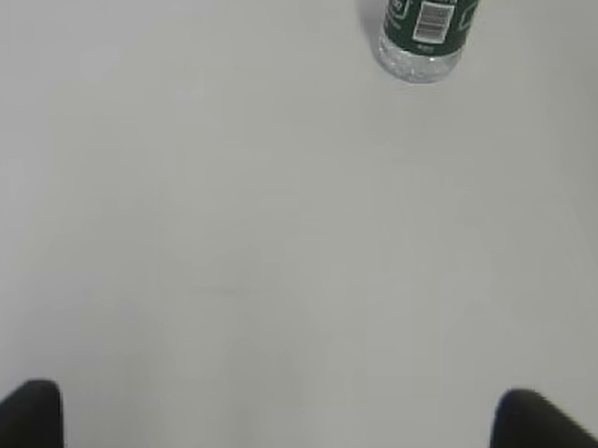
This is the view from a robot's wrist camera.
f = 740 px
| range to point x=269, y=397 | 36 centimetres |
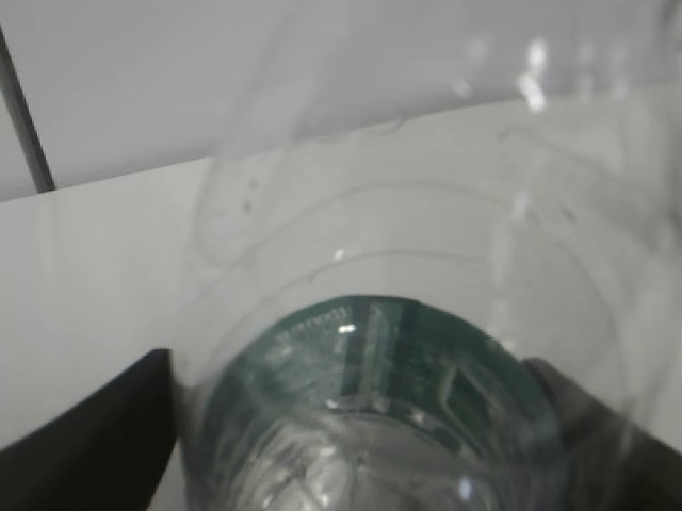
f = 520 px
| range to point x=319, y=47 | 30 centimetres |
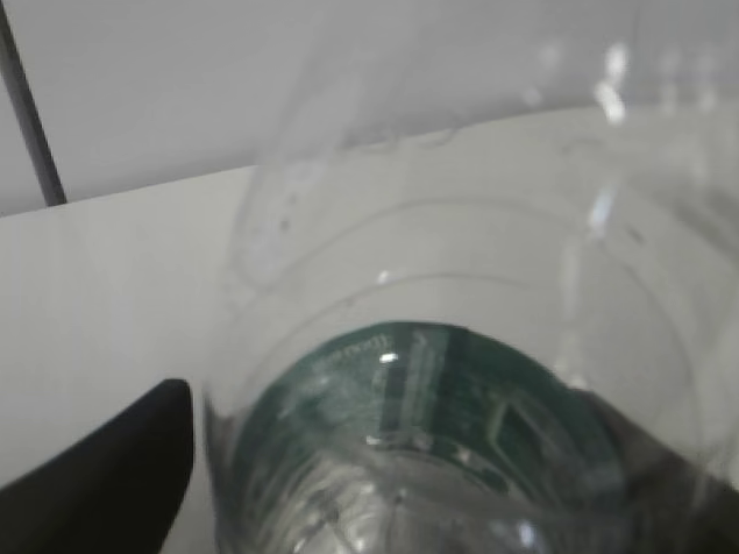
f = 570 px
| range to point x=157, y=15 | 24 centimetres |
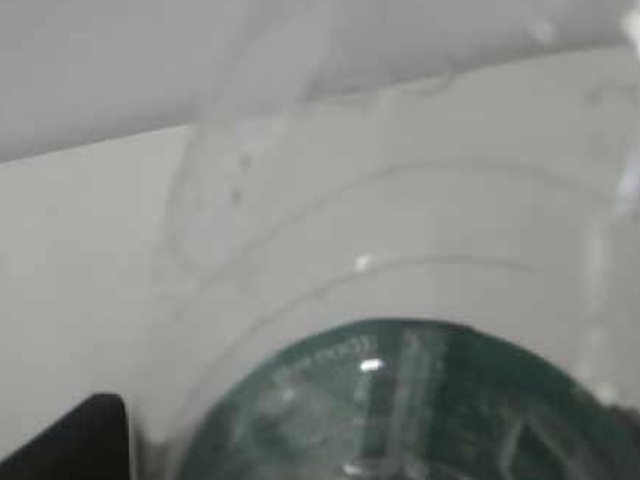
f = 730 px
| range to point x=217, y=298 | 22 centimetres |
